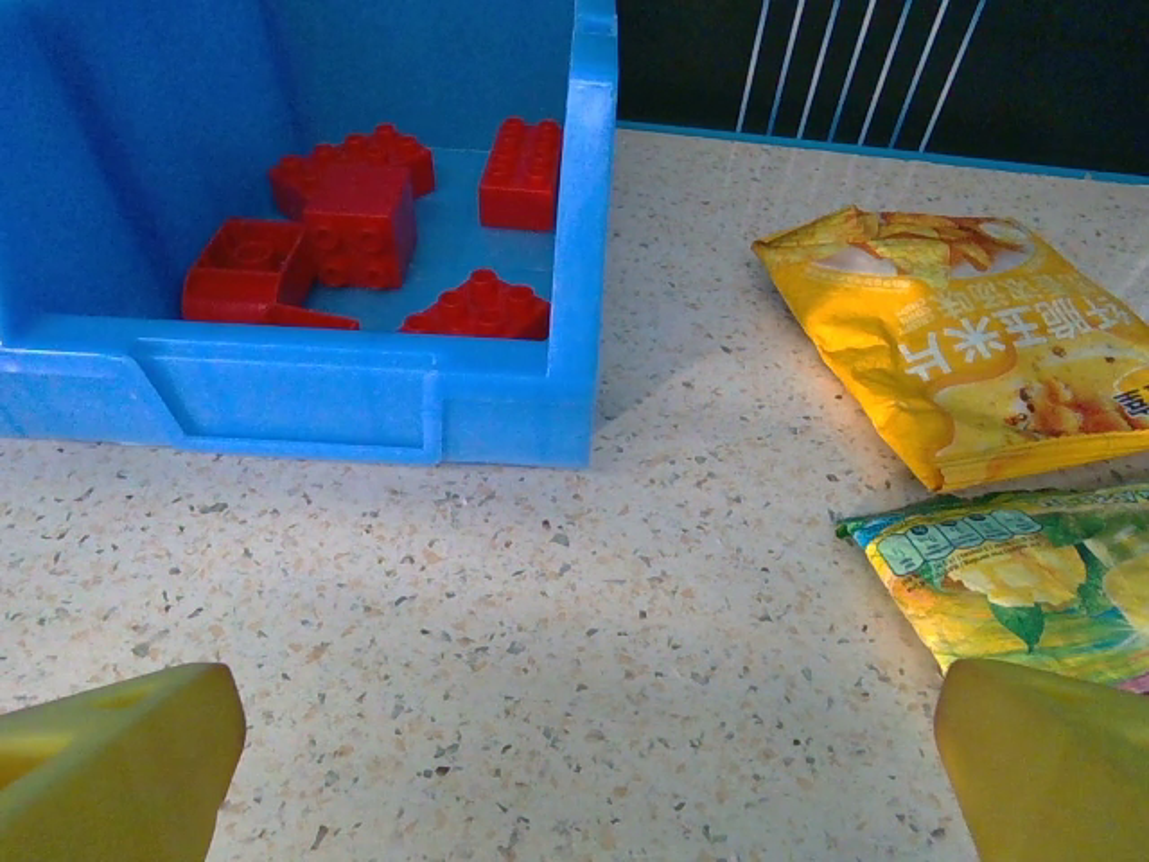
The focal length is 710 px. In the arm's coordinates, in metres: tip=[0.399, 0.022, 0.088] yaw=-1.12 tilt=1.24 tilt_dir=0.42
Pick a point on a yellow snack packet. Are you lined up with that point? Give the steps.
Yellow snack packet: at (991, 363)
Spot straight below the gripper: (560, 858)
Gap right in the image ≈ 0.142 m
Gap up in the image ≈ 0.144 m
Image right, in the arm's axes = (cos(yaw), sin(yaw)) = (cos(-1.12), sin(-1.12)) = (0.436, -0.900)
Image up, in the arm's axes = (-sin(yaw), cos(yaw)) = (0.900, 0.436)
Move = gap right * image right + gap up * image up = 0.142 * (0.436, -0.900) + 0.144 * (0.900, 0.436) = (0.192, -0.065) m
New position = tip + move = (0.399, 0.022) + (0.192, -0.065) = (0.591, -0.043) m
Distance to move = sqrt(0.192^2 + (-0.065)^2) = 0.203 m
Lined up (within 0.02 m)? 0.203 >= 0.02, so no
